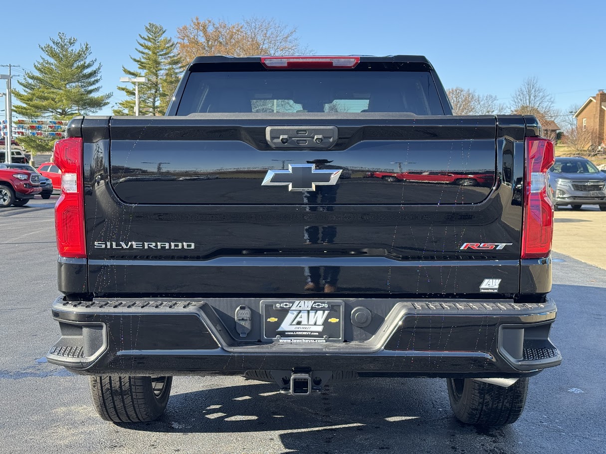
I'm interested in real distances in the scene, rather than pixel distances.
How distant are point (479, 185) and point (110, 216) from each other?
165 centimetres

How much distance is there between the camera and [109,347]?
9.24 feet

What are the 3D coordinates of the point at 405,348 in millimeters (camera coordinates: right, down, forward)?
(453, 535, 2795)

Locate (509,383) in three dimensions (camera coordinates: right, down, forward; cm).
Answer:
(100, 76, 307)

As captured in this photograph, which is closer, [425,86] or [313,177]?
[313,177]

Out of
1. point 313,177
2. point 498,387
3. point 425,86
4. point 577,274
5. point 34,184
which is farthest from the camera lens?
point 34,184

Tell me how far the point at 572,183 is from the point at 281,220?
2054cm

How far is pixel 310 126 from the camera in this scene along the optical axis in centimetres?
280

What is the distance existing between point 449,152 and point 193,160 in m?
1.14

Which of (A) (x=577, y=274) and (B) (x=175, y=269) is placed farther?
(A) (x=577, y=274)

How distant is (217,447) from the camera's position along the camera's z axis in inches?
138

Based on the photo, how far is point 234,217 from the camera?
2824 millimetres

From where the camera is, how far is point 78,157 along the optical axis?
2830 mm

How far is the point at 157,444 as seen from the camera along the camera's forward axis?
3.57 m

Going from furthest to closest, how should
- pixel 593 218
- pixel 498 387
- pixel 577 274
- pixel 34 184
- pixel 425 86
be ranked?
pixel 34 184 → pixel 593 218 → pixel 577 274 → pixel 425 86 → pixel 498 387

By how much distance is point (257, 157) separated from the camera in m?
2.80

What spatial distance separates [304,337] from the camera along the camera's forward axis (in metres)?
2.87

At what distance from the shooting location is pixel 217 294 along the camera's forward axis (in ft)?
9.39

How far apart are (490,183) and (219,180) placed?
47.3 inches

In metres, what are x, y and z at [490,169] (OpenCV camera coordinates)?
(0.83, -0.26, 2.82)

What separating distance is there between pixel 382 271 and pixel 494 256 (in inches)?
19.6

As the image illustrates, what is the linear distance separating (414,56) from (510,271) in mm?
1835
